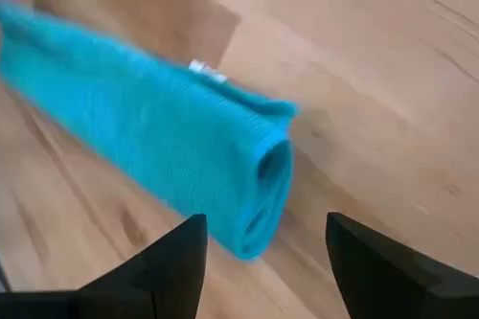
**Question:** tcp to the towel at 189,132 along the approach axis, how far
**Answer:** around 5.4 centimetres

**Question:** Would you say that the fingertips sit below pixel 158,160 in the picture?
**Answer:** yes

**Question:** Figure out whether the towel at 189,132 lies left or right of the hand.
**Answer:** left

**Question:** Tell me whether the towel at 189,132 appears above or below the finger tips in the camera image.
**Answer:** above

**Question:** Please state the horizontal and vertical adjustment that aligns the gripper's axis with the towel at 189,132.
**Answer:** 3.5 centimetres left, 2.1 centimetres up

